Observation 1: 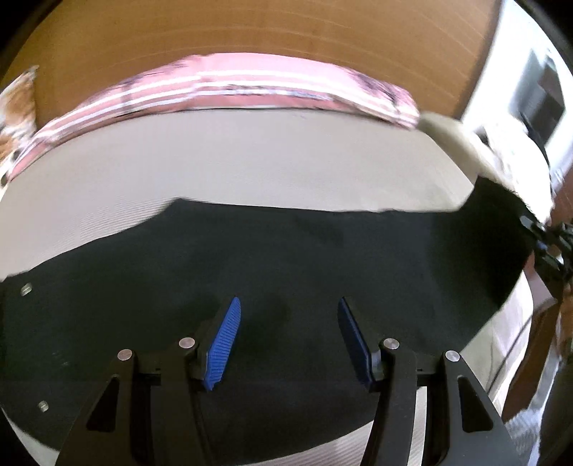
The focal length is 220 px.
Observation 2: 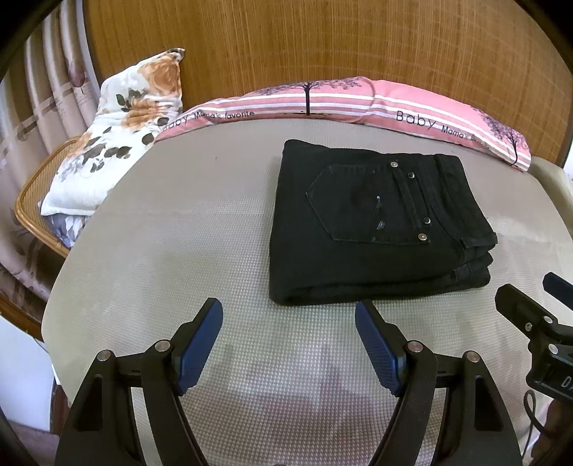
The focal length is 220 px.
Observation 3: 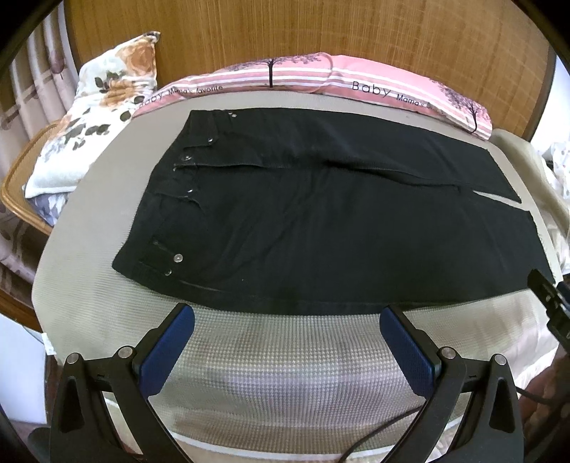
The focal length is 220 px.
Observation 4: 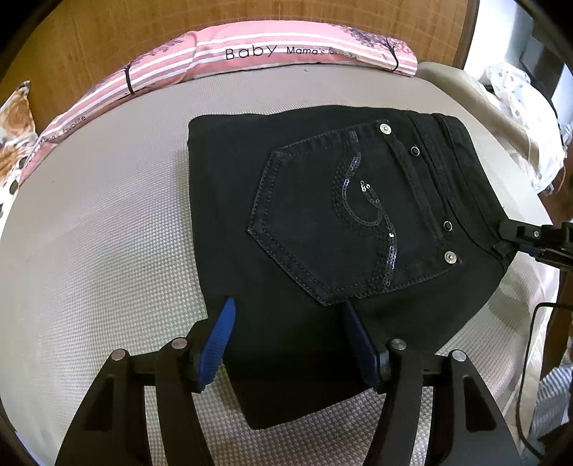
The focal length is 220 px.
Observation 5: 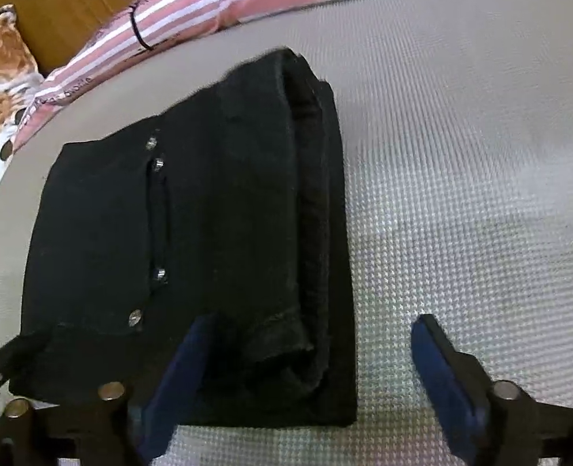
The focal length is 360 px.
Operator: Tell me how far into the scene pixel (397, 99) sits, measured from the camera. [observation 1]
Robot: 427 millimeters
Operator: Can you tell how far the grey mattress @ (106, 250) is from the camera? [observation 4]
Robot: 149 millimeters
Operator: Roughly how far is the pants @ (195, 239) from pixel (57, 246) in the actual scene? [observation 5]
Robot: 148 millimeters
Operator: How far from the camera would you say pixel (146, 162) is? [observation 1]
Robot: 244 millimeters
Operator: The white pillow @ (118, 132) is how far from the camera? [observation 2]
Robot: 472 millimeters
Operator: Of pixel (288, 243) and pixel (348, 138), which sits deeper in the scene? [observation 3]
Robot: pixel (348, 138)
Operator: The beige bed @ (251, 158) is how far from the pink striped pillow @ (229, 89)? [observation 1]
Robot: 164 millimeters
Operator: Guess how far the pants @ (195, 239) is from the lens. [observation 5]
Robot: 163 millimeters
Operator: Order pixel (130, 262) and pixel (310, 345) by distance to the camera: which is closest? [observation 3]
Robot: pixel (310, 345)
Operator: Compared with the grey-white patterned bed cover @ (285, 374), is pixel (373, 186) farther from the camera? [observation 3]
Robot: yep
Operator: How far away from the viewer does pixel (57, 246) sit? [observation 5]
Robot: 230 millimeters
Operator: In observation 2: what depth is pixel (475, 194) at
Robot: 281 millimeters
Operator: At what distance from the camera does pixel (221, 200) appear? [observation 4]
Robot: 142 millimeters
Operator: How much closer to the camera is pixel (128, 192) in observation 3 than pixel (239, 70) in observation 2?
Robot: 220 millimeters
